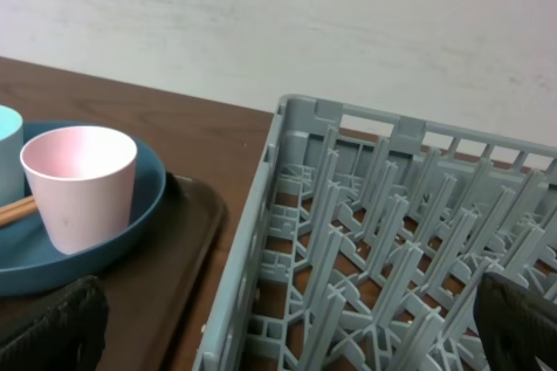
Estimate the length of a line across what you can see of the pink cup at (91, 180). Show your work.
Real size ≈ 6.9 cm
Edge pixels: (36, 201), (135, 165)
Apparent size = √((135 - 36)² + (201 - 165)²) = 105 px
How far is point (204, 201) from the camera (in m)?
0.386
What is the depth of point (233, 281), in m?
0.181
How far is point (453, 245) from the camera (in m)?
0.304
